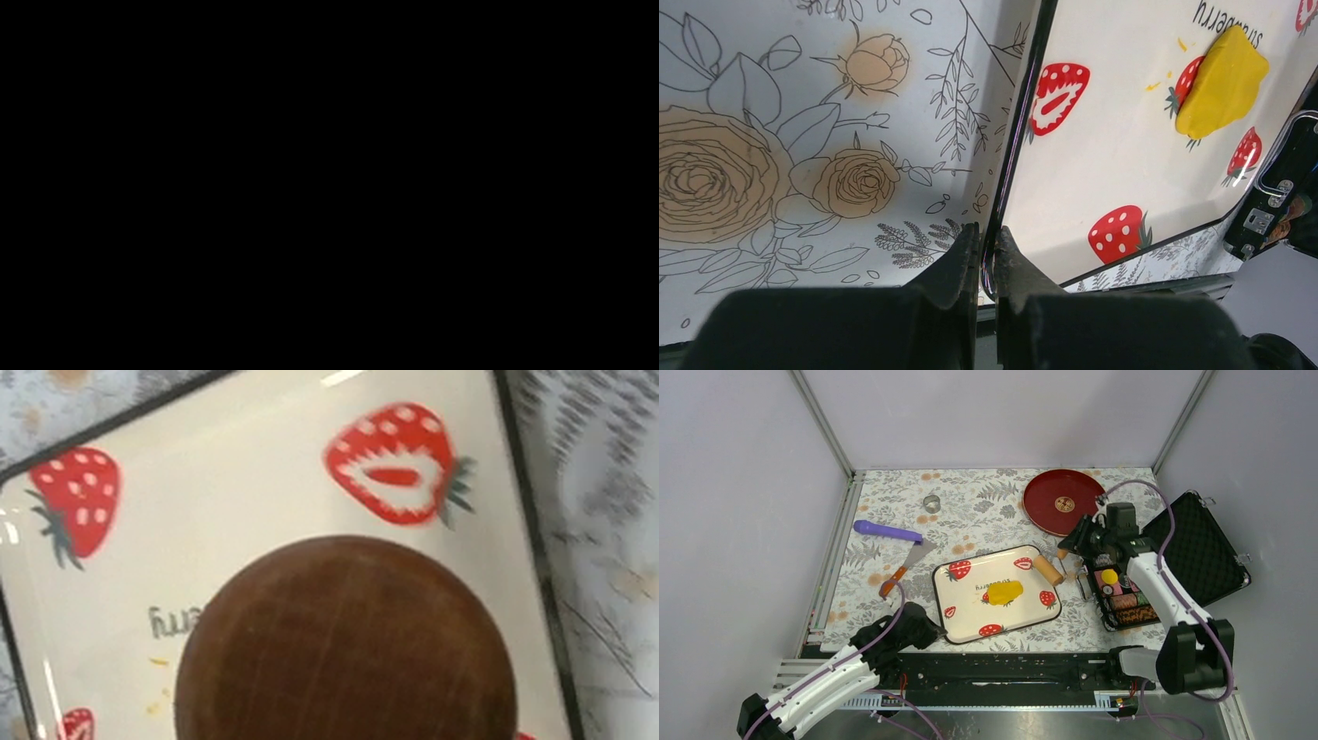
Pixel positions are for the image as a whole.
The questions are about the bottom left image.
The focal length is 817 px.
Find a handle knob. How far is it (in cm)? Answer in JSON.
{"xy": [342, 705], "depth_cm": 8.0}
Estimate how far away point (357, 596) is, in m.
0.081
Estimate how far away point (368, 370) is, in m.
0.316
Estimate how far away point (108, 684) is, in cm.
45.9
